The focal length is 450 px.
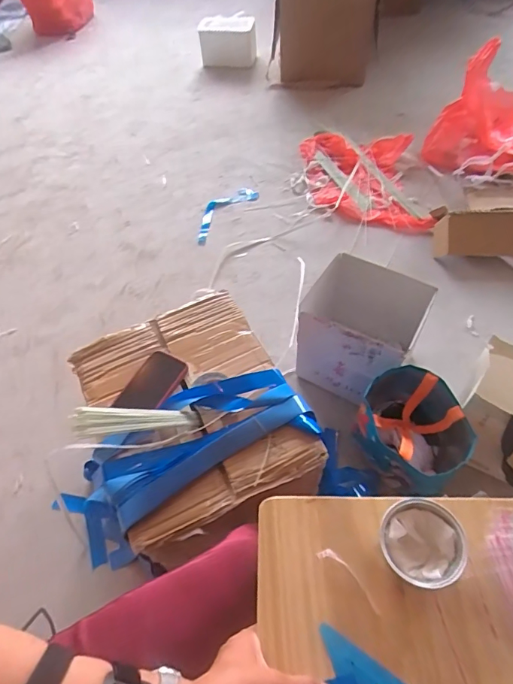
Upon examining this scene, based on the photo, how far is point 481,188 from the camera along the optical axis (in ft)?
5.312

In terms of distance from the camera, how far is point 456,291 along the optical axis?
1405 mm

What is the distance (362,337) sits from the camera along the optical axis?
0.988 m

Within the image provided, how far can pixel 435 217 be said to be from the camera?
1494mm

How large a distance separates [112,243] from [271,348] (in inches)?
28.29

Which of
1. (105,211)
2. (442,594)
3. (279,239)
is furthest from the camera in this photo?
(105,211)

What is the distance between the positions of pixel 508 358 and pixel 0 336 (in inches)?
54.22

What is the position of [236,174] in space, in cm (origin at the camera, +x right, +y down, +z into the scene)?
(-8.0, -66.8, 180.6)

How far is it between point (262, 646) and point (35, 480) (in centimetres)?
86.0

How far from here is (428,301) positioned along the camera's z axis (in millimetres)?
1053

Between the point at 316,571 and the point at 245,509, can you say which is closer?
the point at 316,571

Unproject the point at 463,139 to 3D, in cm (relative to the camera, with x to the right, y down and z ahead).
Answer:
(79.4, -77.6, 173.4)

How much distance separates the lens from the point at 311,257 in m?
1.530

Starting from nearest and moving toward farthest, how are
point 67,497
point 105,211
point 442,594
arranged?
1. point 442,594
2. point 67,497
3. point 105,211

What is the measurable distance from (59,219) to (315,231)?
0.939 m

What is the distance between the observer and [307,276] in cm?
151.0

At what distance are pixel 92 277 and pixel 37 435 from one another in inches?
22.23

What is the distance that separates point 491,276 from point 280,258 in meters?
0.667

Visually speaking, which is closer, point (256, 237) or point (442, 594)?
point (442, 594)

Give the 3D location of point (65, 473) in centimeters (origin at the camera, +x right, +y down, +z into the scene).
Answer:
(-46.3, 32.1, 109.9)

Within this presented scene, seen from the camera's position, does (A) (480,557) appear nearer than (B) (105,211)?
Yes

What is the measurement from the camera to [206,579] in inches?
19.99

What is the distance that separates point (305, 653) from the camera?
1.423 ft
